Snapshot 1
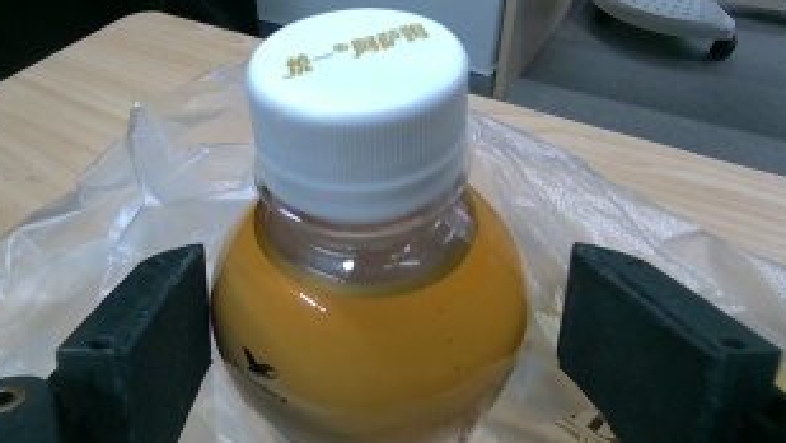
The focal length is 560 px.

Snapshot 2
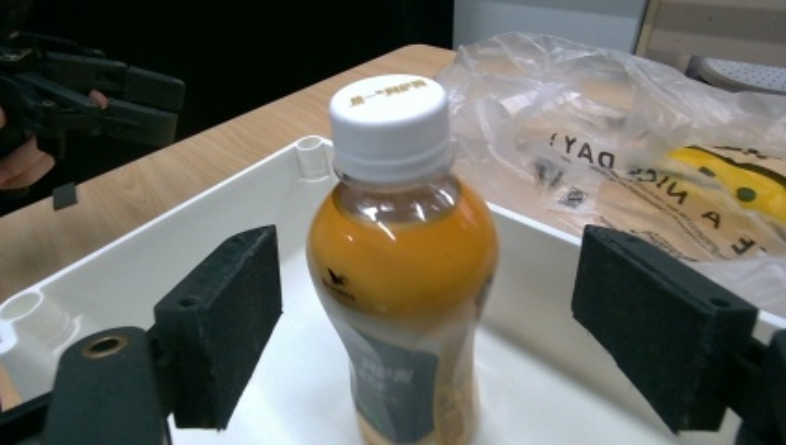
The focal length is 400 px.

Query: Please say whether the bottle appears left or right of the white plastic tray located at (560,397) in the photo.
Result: left
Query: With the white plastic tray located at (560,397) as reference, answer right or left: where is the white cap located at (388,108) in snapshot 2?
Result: left
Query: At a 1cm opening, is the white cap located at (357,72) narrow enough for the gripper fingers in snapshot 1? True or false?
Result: false
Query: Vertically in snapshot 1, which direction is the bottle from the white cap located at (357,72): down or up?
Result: down
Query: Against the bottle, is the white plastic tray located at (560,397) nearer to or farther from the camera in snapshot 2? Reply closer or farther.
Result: farther
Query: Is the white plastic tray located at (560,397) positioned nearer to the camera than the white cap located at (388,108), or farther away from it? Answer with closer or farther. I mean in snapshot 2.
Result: farther
